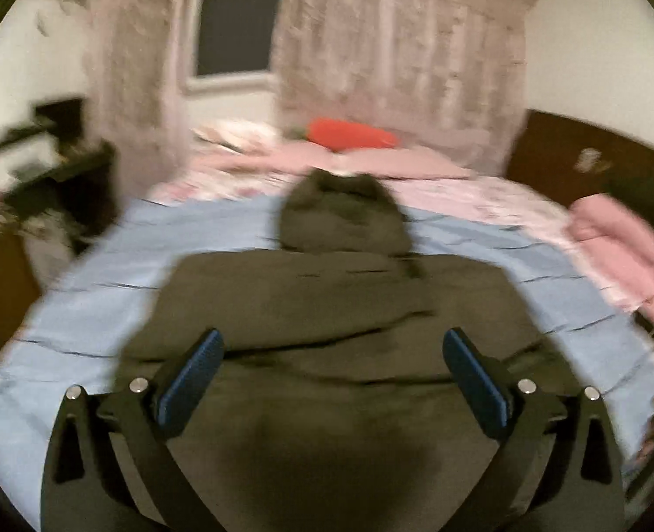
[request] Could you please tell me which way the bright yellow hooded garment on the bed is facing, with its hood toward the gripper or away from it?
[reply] The hooded garment is actually dark olive rather than bright yellow, and its hood points away from the gripper.
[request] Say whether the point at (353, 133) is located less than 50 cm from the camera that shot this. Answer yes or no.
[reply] no
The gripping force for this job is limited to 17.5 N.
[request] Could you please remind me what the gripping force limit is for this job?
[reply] The gripping force limit is 17.5 N.
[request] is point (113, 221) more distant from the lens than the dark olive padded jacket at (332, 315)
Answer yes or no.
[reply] yes
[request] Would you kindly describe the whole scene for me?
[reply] The view shows a bedroom with a garment spread out on a bed, and two dark gripper jaws with blue pads reaching in from the bottom edge. Pink bedding and a bright orange-red item lie toward the far side of the bed. Behind it are patterned curtains and a window, with dark furniture at the left and a dark wooden panel at the right.
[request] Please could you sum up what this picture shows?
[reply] It shows a robot-style gripper in front of a bed on which a dark hooded garment is laid out, in a room with patterned curtains.
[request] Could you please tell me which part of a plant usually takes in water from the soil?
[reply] The roots usually take in water from the soil.
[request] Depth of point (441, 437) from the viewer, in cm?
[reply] Around 20.2 cm.
